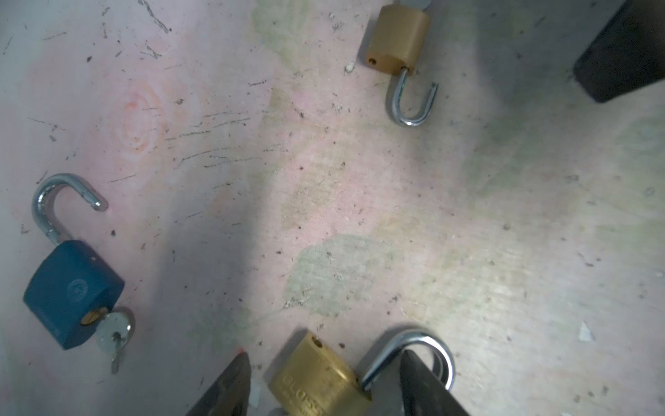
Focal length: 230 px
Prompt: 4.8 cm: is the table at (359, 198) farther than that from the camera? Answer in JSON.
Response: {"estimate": true}

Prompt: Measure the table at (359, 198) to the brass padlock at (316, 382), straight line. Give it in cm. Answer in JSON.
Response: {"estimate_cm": 7.3}

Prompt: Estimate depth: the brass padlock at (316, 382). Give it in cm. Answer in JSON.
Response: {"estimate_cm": 9.4}

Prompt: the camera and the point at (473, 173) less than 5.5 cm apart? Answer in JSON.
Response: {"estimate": false}

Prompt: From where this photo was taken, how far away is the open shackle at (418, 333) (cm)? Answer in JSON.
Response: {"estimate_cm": 9.6}

